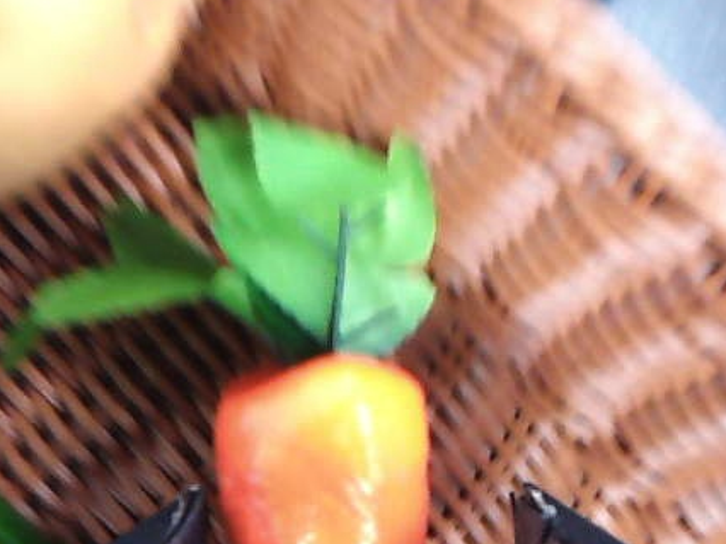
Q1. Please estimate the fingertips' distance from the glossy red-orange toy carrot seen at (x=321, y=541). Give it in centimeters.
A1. I'd put it at 1.0 cm.

